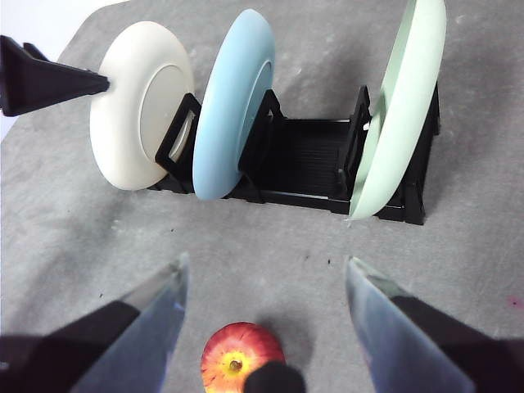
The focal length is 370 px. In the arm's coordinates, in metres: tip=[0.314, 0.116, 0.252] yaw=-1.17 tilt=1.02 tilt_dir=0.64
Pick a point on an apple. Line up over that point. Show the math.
Apple: at (241, 347)
Going straight down, the gripper lands at: (365, 375)
Error right in the picture ≈ -0.093 m
Error up in the picture ≈ 0.018 m
Picture right, in the arm's axes = (cos(yaw), sin(yaw)) = (cos(-1.17), sin(-1.17)) = (0.390, -0.921)
Picture up, in the arm's axes = (-sin(yaw), cos(yaw)) = (0.921, 0.390)
Move = error right · picture right + error up · picture up = -0.093 · (0.390, -0.921) + 0.018 · (0.921, 0.390) = (-0.020, 0.093) m
New position = tip + move = (0.314, 0.116) + (-0.020, 0.093) = (0.294, 0.209) m
Distance to move = √((-0.020)² + 0.093²) = 0.095 m
Lined up before moving (within 0.02 m)? 0.095 ≥ 0.02, so no
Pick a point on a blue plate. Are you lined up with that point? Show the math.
Blue plate: at (241, 78)
Going straight down, the gripper lands at: (365, 375)
Error right in the picture ≈ -0.048 m
Error up in the picture ≈ 0.200 m
Picture right, in the arm's axes = (cos(yaw), sin(yaw)) = (cos(-1.17), sin(-1.17)) = (0.390, -0.921)
Picture up, in the arm's axes = (-sin(yaw), cos(yaw)) = (0.921, 0.390)
Move = error right · picture right + error up · picture up = -0.048 · (0.390, -0.921) + 0.200 · (0.921, 0.390) = (0.165, 0.122) m
New position = tip + move = (0.314, 0.116) + (0.165, 0.122) = (0.479, 0.238) m
Distance to move = √(0.165² + 0.122²) = 0.205 m
Lined up (within 0.02 m)? 0.205 ≥ 0.02, so no
